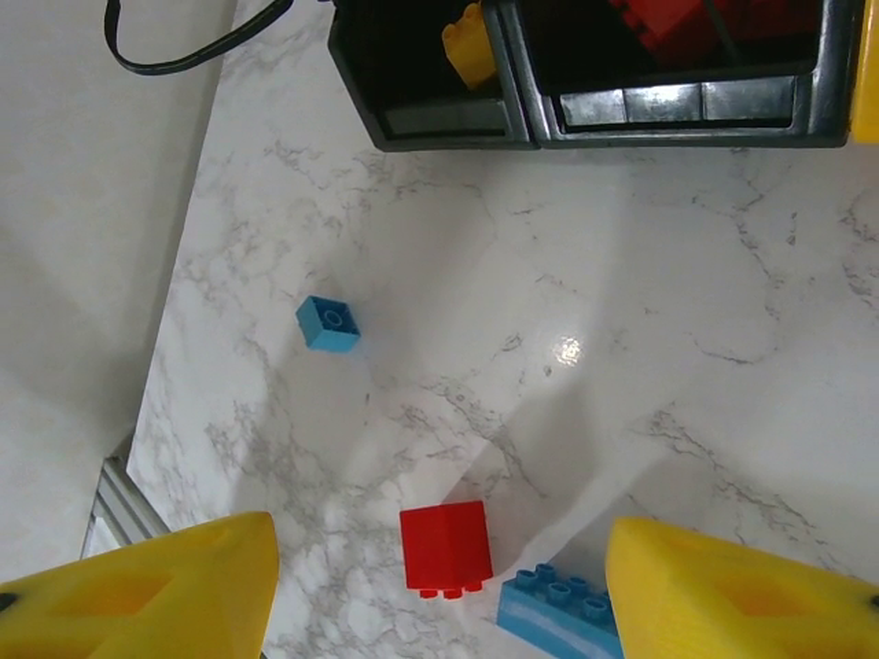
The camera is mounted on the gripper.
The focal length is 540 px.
Query: What's the approach-axis offset to the long blue lego seen at (556,614) from the fingertips? In inches, please. A rough figure will do.
Result: 3 inches
Query: What's the distance between the gripper's fingertips and the yellow lego seen at (464,37)? In inches, please. A rough figure will do.
Result: 11 inches
Query: In the wrist cam view, is the red lego seen at (447,556) up or down from where the gripper points, and by how much? In inches, please. A rough figure will do.
Result: 5 inches down
Query: Determine the vertical component, in the gripper camera image, of the long blue lego seen at (556,614)'s offset from the gripper's pointing line. In inches, please. A rough figure will do.
Result: 5 inches down
Query: Sideways distance, fingertips to the long blue lego seen at (556,614)? In inches, please. A rough figure will do.
Result: 2 inches to the right
